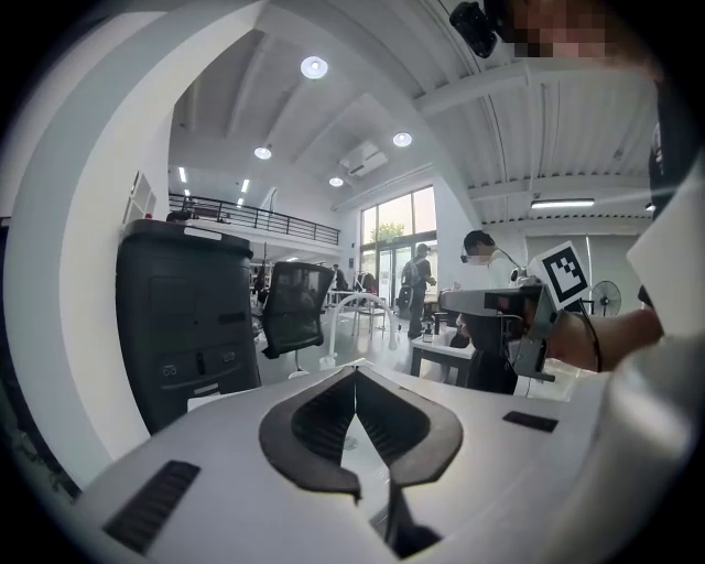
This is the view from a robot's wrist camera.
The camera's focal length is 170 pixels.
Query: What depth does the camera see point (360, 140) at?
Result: Its depth is about 416 cm.
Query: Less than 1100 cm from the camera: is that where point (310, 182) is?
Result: Yes
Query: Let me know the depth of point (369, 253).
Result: About 606 cm from the camera.
